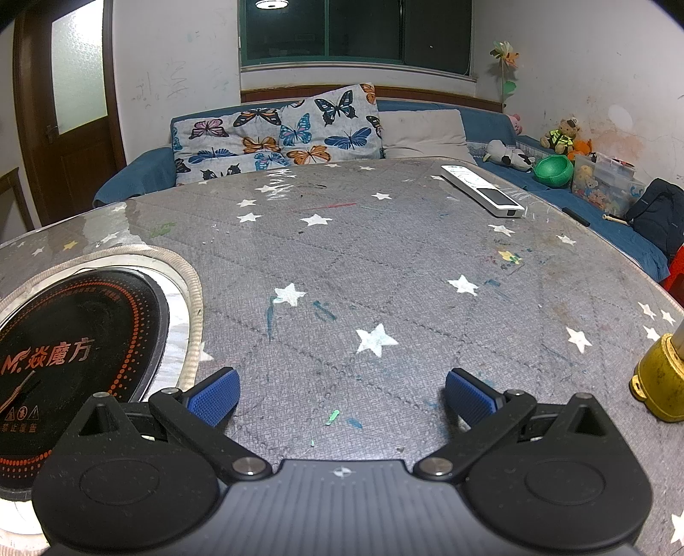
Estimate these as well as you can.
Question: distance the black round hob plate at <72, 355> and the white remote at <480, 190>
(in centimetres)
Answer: Approx. 45.2 cm

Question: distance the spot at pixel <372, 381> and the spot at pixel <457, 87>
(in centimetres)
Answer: Approx. 308.4 cm

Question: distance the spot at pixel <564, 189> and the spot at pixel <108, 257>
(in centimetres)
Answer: Approx. 206.0 cm

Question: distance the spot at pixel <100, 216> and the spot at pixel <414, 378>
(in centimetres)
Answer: Approx. 46.0 cm

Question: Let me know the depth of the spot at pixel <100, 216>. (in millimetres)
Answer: Approx. 350 mm

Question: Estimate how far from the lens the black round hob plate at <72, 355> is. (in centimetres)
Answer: Approx. 16.3 cm

